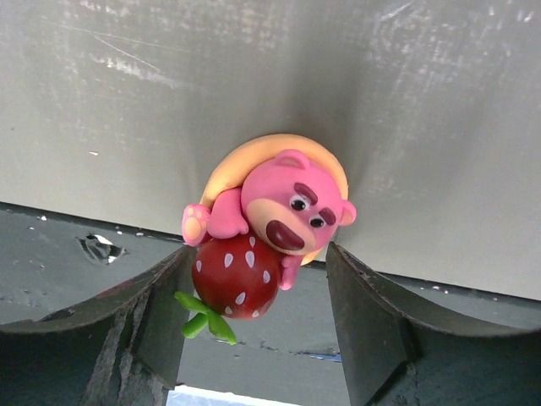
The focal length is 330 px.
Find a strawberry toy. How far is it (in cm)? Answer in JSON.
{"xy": [235, 271], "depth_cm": 11.2}
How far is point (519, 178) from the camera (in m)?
0.131
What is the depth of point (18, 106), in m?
0.133
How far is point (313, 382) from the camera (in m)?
0.205
